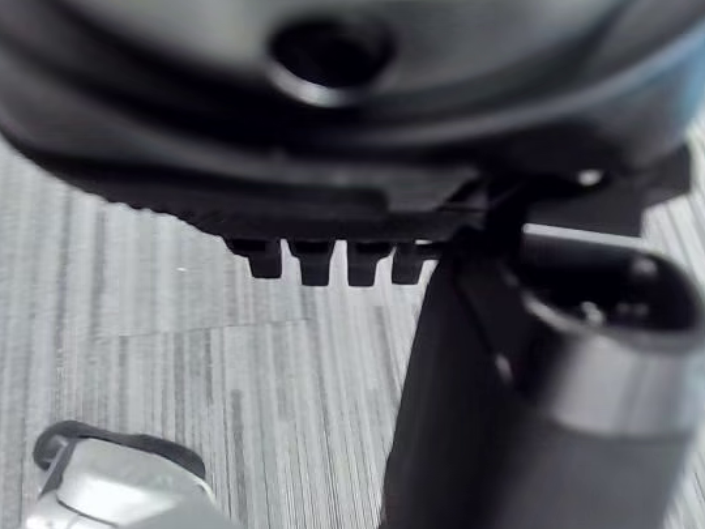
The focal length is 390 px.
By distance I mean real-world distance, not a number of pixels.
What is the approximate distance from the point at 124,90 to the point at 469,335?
70 millimetres

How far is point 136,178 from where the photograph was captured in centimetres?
7.2

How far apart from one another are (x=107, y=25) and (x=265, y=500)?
61.0 cm

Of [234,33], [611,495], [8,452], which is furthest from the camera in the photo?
[8,452]

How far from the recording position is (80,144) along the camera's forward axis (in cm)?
7.4

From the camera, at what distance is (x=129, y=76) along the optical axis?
6.9cm

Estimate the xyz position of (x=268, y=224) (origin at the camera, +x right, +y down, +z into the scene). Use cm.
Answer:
(-1.4, -0.7, 6.7)

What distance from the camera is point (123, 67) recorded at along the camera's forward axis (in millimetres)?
68

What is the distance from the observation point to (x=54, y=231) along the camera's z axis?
1.744 feet

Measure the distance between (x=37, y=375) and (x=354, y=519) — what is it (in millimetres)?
485

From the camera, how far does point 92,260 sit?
539mm

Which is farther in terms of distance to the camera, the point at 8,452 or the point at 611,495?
the point at 8,452

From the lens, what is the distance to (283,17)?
62 millimetres

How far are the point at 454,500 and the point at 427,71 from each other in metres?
0.06

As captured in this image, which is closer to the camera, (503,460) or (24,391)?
(503,460)

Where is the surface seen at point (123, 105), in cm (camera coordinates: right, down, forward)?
(-4.0, -2.8, 6.9)

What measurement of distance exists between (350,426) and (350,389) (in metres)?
0.06

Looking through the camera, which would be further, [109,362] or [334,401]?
[334,401]

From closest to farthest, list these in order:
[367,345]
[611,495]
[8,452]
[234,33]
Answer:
[611,495] → [234,33] → [8,452] → [367,345]

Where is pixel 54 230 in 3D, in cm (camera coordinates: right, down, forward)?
(-41.2, -4.6, 53.2)

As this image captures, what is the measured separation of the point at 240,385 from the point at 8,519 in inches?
12.06

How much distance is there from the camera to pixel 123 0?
65mm

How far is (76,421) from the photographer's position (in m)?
0.48
